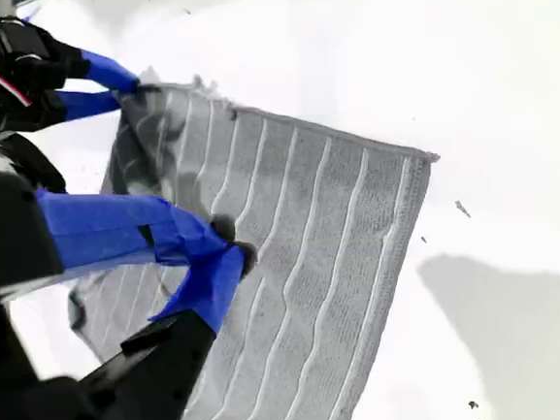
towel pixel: (318,247)
